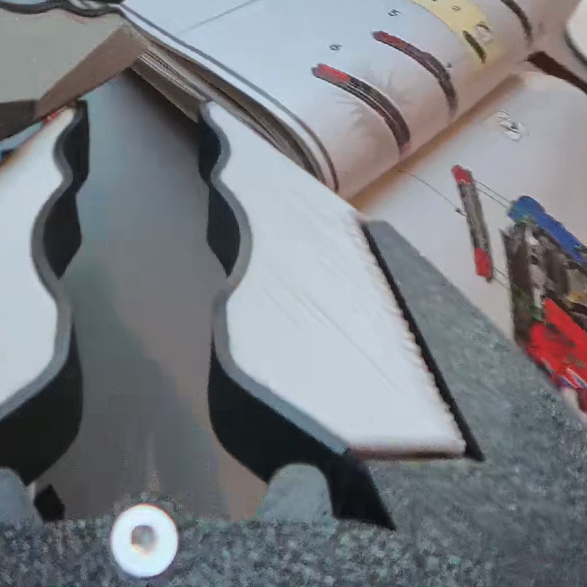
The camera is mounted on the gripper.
Estimate depth: the spot at pixel (548, 424). Measure in inches. Return JSON. Answer: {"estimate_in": 3.1}
What's the front-to-back distance from the spot at pixel (24, 330) to the spot at pixel (134, 237), relative to the camera? Measure in inches. Return JSON. Answer: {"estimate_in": 5.3}
Let me check the distance from the spot at pixel (502, 416) to the spot at pixel (134, 237). Measure in inches. Return JSON. Answer: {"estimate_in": 6.1}
